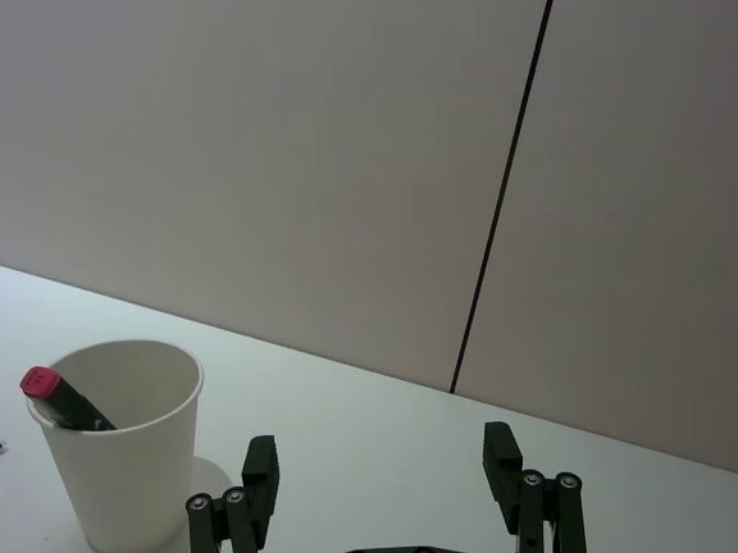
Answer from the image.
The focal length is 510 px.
In the real world, how wide is the red cap?
1.7 centimetres
How far are the pen holder at pixel (121, 456) and the red cap at pixel (40, 380) from each other?
7.2 centimetres
